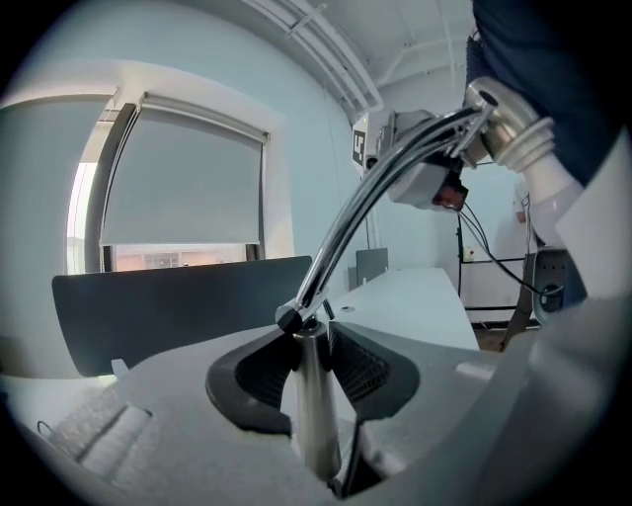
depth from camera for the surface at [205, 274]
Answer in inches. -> About 13.1 in
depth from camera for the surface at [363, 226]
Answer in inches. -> About 56.3 in
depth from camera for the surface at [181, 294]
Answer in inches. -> About 11.1 in
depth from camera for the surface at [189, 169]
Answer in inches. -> About 19.0 in
